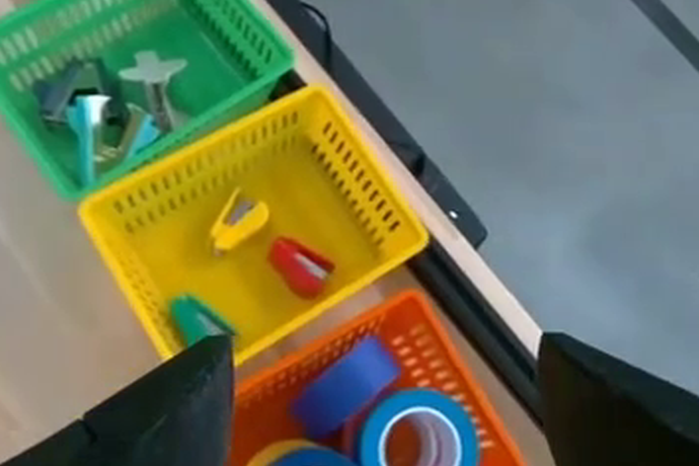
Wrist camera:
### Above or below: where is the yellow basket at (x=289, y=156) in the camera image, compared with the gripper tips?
Above

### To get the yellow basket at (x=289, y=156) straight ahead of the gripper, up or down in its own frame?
Down

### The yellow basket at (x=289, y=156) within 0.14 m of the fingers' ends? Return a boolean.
False

